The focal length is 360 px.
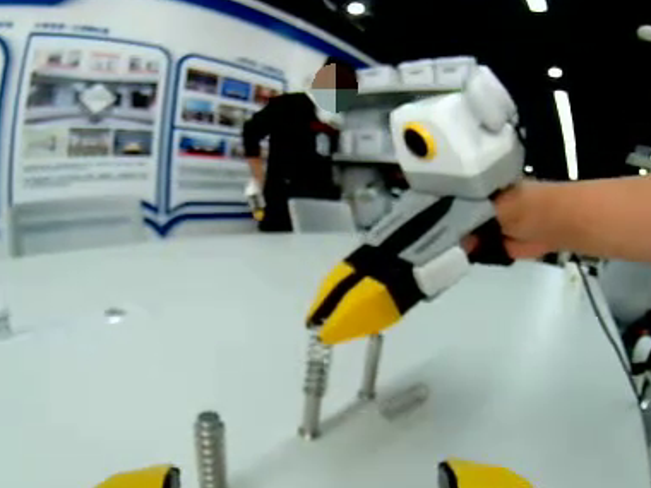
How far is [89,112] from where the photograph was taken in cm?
165.2

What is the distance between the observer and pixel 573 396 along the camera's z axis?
0.963 feet

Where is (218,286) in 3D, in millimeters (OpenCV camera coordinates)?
(-180, 70, 590)

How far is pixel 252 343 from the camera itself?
0.38 m

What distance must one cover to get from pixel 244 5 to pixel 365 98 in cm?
123.9

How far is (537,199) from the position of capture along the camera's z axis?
0.751 ft

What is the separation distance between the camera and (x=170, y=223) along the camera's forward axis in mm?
2192

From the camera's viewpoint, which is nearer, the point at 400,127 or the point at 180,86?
the point at 400,127

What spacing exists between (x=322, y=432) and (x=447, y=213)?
17.3cm

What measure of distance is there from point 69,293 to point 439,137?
0.56m

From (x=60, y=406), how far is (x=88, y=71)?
2117mm

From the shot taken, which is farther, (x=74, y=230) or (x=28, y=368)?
(x=74, y=230)

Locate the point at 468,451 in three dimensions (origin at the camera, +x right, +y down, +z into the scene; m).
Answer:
(0.107, 0.145, 0.217)

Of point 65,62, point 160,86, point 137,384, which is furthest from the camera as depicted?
point 160,86

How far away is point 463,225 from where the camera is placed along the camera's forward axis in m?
0.20

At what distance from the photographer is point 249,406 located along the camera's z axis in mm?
257

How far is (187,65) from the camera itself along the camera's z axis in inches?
81.71

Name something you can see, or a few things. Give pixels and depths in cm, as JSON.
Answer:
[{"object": "loose spring", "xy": [403, 401], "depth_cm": 27.3}]
